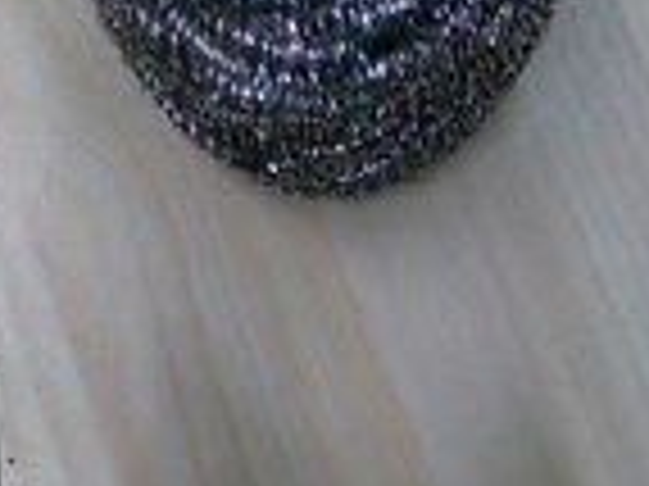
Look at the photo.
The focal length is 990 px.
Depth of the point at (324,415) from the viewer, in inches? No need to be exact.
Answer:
5in
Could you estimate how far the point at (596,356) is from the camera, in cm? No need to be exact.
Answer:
14cm
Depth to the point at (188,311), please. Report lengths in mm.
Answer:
138mm
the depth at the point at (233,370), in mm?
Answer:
136mm
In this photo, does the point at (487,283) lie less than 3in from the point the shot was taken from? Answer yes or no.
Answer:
no
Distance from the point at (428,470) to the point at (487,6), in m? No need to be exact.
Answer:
0.06m
